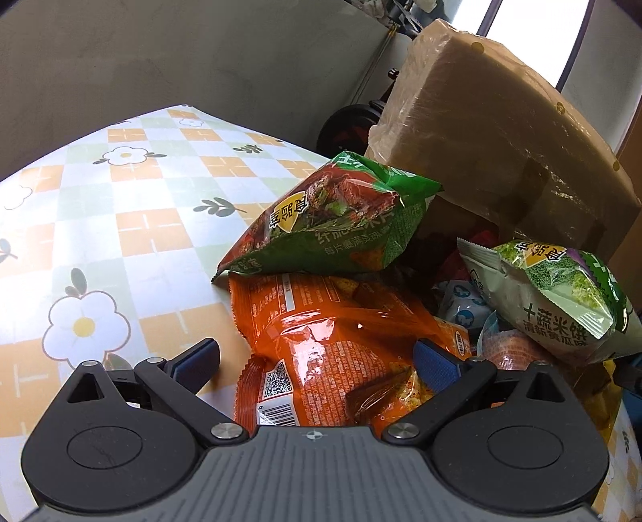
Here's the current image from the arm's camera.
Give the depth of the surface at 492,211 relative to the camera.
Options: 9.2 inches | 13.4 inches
9.2 inches
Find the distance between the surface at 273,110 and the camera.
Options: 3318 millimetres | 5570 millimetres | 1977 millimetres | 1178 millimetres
1178 millimetres
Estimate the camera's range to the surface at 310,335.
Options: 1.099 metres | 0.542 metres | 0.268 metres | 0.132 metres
0.132 metres
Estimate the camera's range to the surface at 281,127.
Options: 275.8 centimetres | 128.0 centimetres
128.0 centimetres
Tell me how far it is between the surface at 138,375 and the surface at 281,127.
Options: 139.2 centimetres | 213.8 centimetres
139.2 centimetres
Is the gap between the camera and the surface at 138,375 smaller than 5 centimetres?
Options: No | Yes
No
